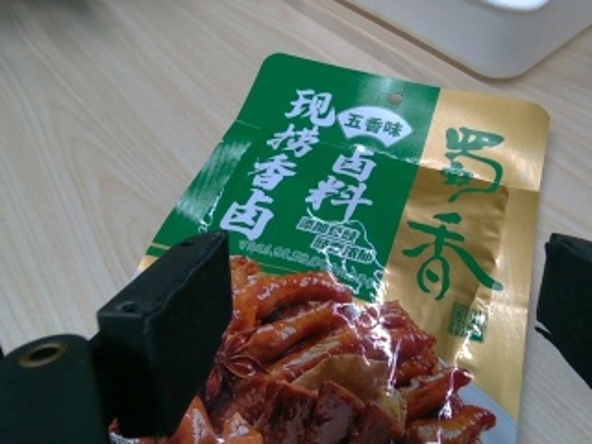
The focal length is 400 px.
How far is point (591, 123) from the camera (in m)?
0.224
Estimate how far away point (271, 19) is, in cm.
30.2
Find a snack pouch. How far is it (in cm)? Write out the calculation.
Pixel: (369, 178)
Edges: (227, 130), (528, 282)
Size in the image = √((528 − 227)² + (282 − 130)²) = 337 px
Actual size ≈ 16.6 cm
Depth = focal length × actual size ÷ size in the image = 400 × 16.6 ÷ 337 = 19.7 cm
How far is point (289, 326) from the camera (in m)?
0.154
